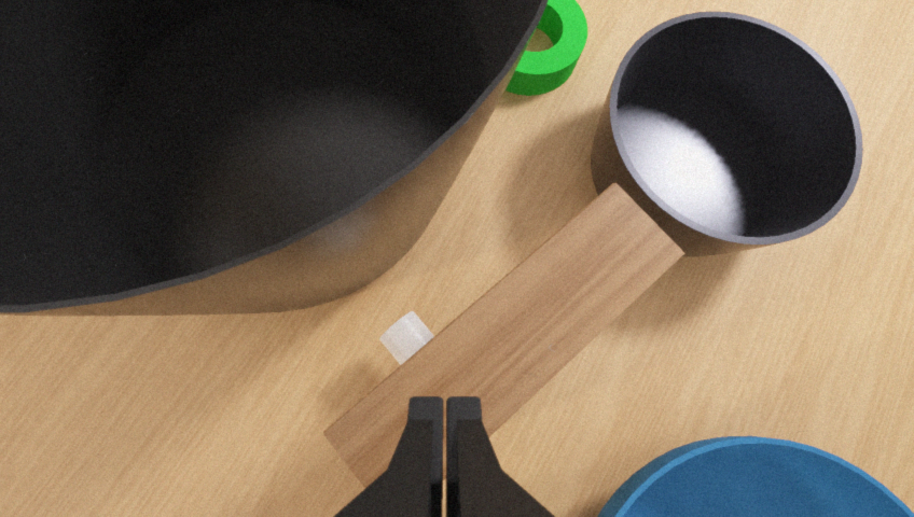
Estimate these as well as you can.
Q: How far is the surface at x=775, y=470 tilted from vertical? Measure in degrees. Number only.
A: 40
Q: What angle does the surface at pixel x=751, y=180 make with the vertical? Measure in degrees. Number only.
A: 90
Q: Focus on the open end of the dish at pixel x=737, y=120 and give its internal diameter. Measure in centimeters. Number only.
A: 10.6
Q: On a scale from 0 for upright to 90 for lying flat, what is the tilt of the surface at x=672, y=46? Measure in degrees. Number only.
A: 8
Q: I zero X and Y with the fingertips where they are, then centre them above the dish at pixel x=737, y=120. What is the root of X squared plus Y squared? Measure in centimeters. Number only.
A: 17.6
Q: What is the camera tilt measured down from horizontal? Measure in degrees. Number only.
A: 75
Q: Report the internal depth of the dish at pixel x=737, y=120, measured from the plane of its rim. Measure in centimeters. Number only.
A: 4.7
